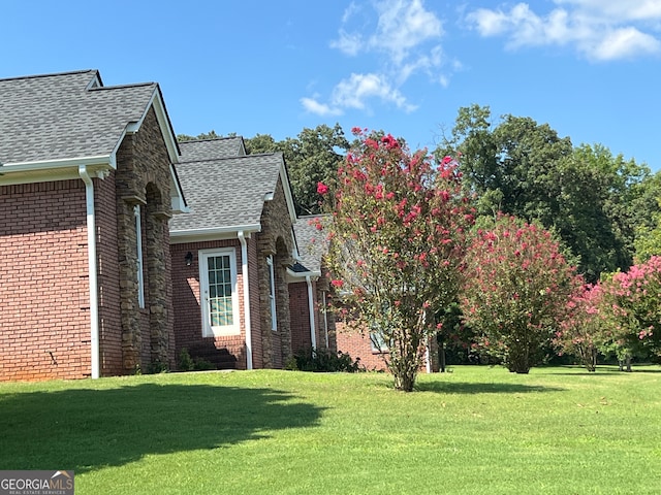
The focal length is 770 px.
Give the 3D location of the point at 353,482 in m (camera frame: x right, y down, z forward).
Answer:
(0.19, 1.96, 6.43)

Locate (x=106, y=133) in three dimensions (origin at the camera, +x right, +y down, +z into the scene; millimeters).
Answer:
(-4193, -2140, 14453)

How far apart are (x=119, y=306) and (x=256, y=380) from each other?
9.89 ft

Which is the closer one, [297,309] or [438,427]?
[438,427]

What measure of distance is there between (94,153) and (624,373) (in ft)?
63.5

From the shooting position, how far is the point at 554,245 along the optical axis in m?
21.4

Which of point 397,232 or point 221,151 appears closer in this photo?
point 397,232

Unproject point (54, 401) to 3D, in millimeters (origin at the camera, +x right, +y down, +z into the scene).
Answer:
(-3786, 2116, 10562)

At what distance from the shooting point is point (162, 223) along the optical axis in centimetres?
1714

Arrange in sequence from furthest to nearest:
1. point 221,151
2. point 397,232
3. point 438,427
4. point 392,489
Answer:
point 221,151
point 397,232
point 438,427
point 392,489

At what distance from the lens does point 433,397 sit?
1246cm

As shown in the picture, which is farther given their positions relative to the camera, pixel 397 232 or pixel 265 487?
pixel 397 232

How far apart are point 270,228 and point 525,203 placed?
123 ft

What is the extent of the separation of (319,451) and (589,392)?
813cm

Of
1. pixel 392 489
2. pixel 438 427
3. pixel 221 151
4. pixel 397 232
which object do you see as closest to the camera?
pixel 392 489

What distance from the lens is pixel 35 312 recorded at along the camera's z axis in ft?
45.7

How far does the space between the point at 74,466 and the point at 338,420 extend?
352 centimetres

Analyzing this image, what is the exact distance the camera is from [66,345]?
13.8 m

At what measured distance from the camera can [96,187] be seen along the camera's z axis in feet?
45.8

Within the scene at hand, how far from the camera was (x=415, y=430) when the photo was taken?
9.08 metres

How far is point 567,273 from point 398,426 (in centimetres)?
1400

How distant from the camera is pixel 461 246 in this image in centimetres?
1334

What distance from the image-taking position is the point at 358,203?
13.2 metres
